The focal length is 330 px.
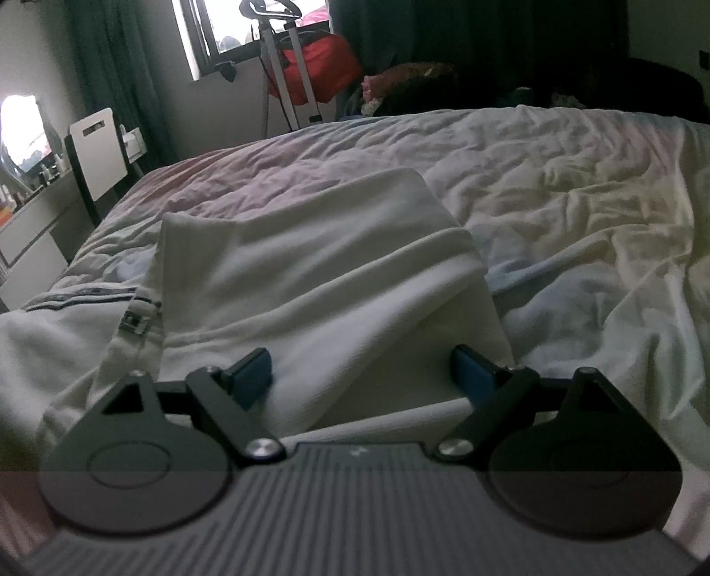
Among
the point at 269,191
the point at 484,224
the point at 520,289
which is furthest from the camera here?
the point at 269,191

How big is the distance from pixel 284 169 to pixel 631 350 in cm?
50.2

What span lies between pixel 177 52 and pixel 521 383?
201.3cm

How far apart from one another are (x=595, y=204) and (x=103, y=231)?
0.757 m

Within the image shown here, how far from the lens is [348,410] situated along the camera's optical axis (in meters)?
0.139

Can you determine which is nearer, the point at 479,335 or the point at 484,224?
the point at 479,335

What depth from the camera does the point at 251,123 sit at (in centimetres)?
152.2

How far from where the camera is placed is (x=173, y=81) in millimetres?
1360

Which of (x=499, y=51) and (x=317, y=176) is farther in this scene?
(x=499, y=51)

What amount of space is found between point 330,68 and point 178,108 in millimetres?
983

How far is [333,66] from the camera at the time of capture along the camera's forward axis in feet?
3.558

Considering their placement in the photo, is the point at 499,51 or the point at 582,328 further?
the point at 499,51

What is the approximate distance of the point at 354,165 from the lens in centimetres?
44.6

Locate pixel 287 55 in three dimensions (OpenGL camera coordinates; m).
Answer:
(-0.290, 0.862, -1.040)

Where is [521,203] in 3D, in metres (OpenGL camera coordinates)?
(0.166, 0.079, -0.311)

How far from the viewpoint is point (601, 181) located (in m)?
0.319

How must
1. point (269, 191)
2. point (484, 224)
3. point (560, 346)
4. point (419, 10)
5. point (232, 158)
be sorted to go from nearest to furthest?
point (560, 346)
point (484, 224)
point (269, 191)
point (232, 158)
point (419, 10)

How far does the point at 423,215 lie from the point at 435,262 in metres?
0.068

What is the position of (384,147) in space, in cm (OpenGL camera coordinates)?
(3.4, 20.2, -48.0)

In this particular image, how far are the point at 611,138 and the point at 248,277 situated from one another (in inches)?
22.54

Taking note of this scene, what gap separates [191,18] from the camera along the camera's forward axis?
1.202 metres

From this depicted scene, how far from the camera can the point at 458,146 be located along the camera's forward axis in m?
0.441

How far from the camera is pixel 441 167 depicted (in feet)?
1.305
